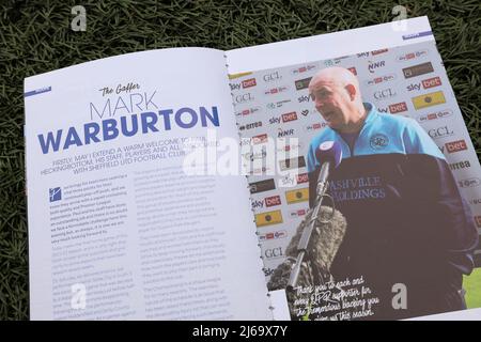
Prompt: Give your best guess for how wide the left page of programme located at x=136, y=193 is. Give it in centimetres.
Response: approximately 17.5 cm

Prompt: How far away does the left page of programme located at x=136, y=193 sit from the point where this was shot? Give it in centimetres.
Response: approximately 62.7 cm

